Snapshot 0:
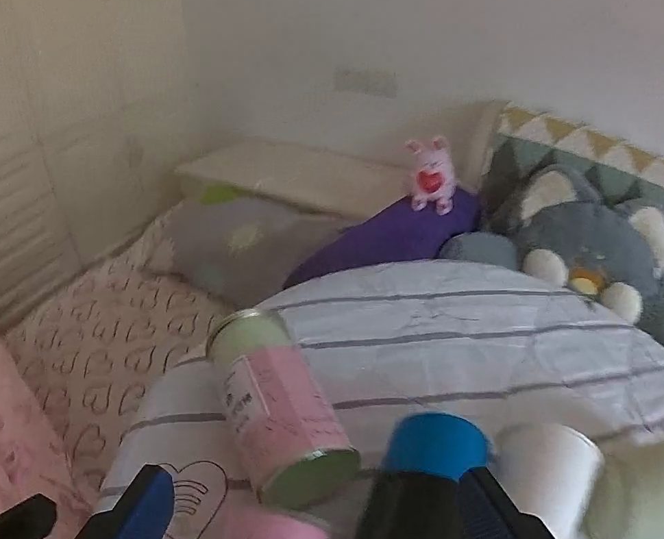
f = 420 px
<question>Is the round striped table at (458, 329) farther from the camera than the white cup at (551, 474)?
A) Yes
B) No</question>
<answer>A) Yes</answer>
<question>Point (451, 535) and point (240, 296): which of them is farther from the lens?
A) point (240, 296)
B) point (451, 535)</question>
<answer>A) point (240, 296)</answer>
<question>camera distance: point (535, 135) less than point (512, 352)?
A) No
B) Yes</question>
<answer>A) No</answer>
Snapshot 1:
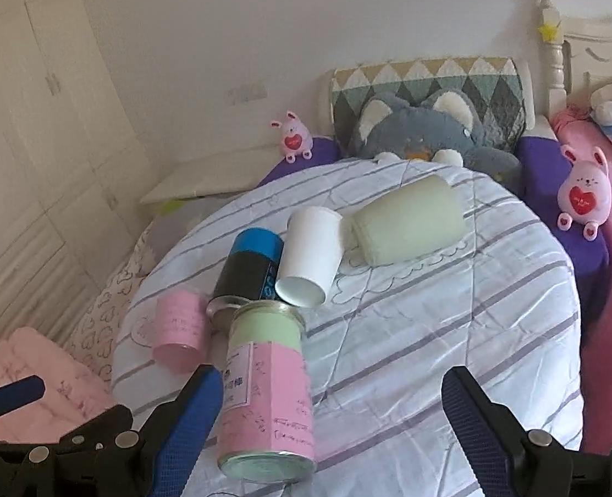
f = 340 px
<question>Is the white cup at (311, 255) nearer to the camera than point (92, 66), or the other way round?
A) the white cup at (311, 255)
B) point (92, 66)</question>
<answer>A) the white cup at (311, 255)</answer>
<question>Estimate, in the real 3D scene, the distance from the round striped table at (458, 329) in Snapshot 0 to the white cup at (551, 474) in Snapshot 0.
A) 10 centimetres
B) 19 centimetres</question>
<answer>B) 19 centimetres</answer>
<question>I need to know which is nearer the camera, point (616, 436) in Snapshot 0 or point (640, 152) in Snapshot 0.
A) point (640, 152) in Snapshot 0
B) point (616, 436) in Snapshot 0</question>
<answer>B) point (616, 436) in Snapshot 0</answer>
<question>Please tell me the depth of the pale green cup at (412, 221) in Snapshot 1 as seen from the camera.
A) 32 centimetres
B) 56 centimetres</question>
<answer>A) 32 centimetres</answer>
